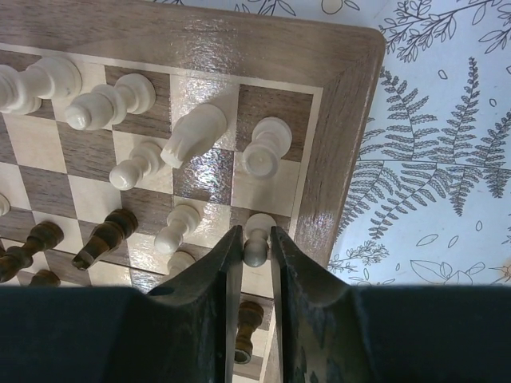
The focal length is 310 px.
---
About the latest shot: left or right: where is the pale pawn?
left
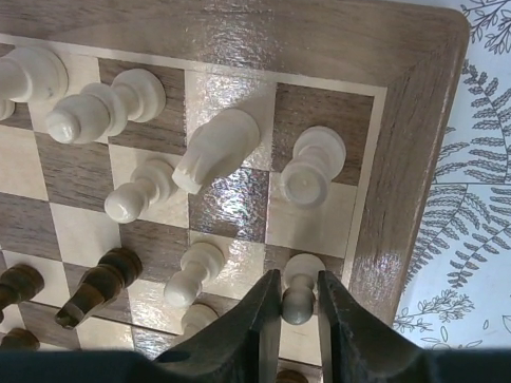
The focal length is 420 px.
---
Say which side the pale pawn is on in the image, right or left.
left
